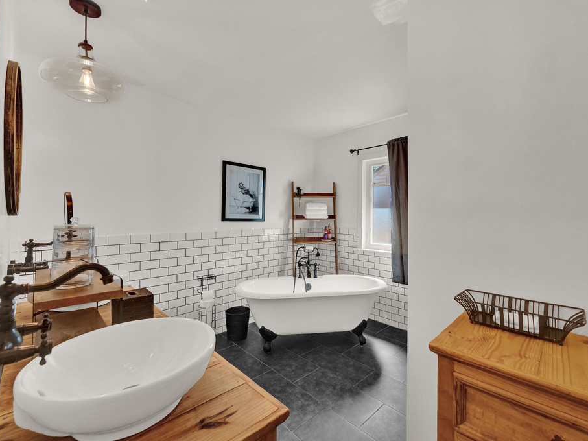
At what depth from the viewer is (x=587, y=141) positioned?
3.26ft

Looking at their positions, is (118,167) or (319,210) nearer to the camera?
(118,167)

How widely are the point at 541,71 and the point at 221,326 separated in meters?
3.50

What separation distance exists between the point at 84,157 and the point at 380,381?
10.5 feet

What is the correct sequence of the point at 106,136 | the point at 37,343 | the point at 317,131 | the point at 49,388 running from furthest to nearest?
the point at 317,131, the point at 106,136, the point at 37,343, the point at 49,388

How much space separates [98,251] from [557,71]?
10.6ft

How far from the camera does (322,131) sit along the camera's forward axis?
3963 millimetres

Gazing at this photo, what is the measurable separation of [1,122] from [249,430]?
119cm

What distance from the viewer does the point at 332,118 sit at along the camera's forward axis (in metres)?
3.42

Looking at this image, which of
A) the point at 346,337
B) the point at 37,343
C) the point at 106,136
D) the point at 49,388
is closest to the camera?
the point at 49,388

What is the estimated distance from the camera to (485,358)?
2.82ft

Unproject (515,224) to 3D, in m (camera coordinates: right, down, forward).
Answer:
(0.96, 0.02, 1.15)

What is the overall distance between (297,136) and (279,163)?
0.56 metres

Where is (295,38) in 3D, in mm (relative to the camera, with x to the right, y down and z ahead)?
(18, -1252, 1893)

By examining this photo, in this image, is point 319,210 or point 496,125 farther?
point 319,210

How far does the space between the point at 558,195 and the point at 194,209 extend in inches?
117

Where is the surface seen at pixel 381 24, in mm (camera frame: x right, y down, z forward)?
(560, -1243, 1722)

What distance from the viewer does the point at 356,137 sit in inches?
150

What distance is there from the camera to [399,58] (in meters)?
2.07

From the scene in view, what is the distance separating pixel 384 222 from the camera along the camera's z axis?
3.71 meters

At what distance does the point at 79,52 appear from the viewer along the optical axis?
1.90 m

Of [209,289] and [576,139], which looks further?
[209,289]

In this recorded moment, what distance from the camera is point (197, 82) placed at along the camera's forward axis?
2.58 metres
